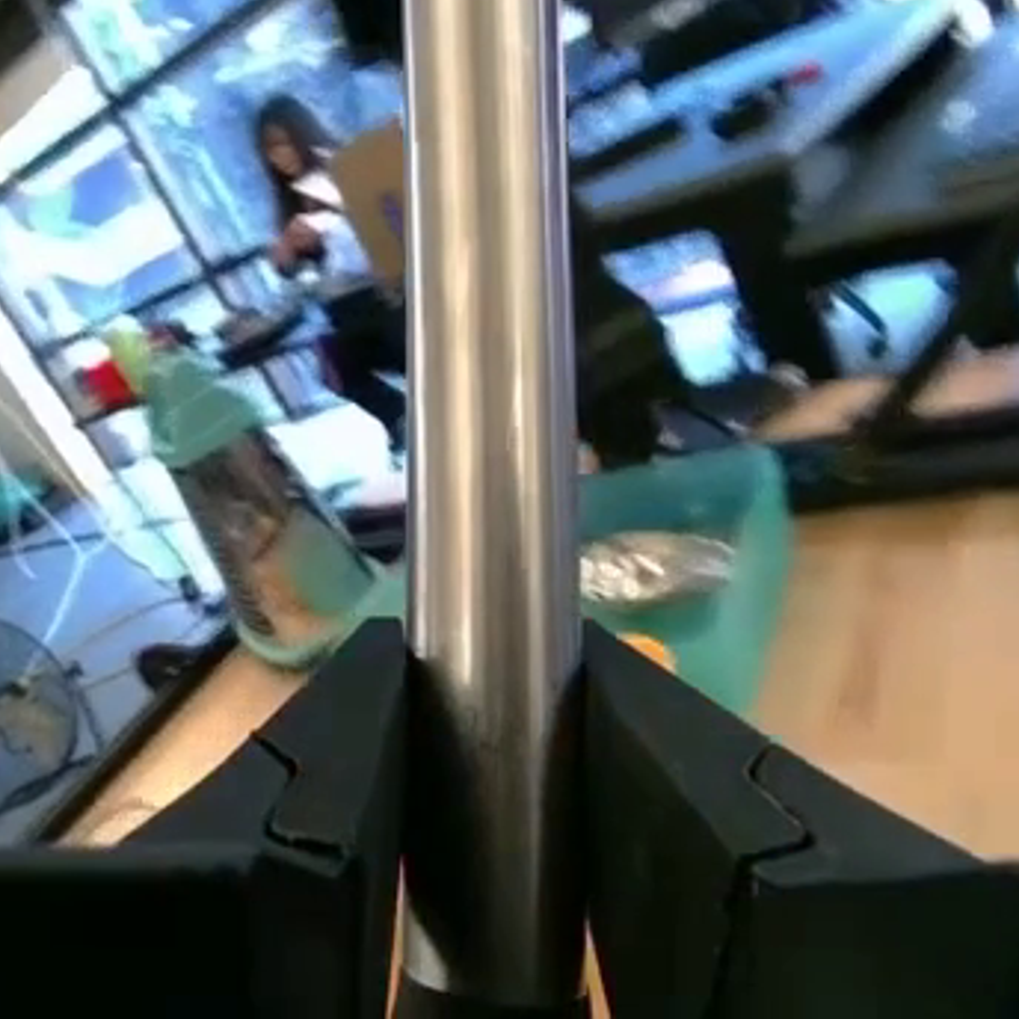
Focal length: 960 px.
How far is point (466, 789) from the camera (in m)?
0.086
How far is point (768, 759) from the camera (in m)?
0.072
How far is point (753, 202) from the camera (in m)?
0.887
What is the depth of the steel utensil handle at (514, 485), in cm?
9.0
